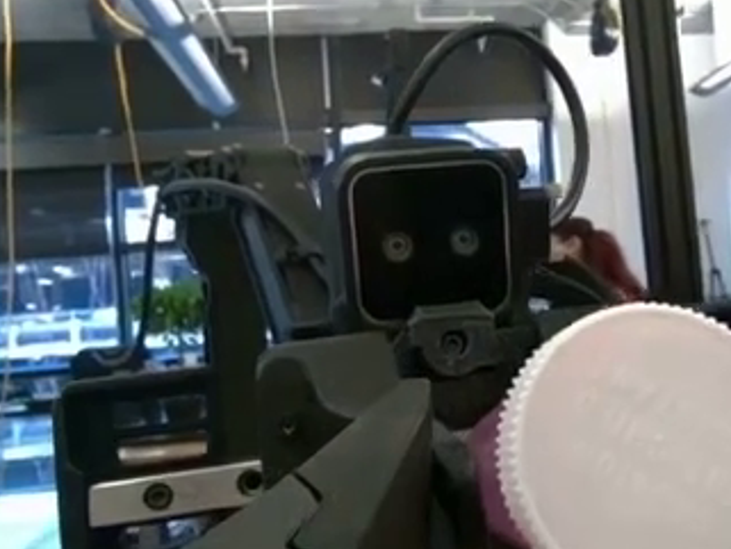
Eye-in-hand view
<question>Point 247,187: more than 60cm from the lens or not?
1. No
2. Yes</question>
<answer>1. No</answer>
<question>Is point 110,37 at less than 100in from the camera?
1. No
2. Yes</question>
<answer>1. No</answer>
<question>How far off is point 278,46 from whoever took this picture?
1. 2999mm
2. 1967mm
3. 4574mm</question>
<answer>3. 4574mm</answer>
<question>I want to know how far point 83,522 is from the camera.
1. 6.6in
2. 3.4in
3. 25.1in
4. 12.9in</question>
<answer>1. 6.6in</answer>
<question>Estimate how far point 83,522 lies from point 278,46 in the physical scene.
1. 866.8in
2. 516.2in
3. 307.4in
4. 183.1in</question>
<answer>4. 183.1in</answer>
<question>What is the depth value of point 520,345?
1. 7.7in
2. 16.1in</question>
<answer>1. 7.7in</answer>
